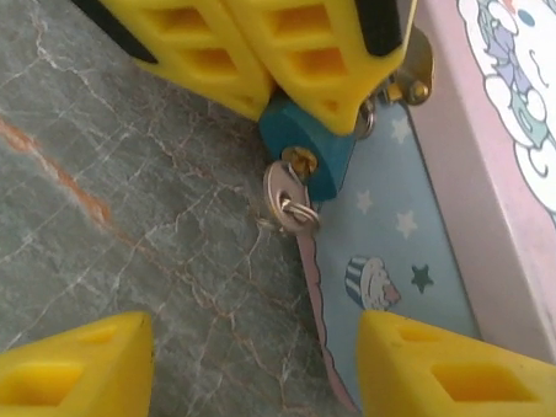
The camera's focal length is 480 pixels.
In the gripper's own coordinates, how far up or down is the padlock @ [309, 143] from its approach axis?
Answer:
Up 3 centimeters
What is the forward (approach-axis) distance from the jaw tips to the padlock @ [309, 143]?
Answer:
Approximately 2 centimeters
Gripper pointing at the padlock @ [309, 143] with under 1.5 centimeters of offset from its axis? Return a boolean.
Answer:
False
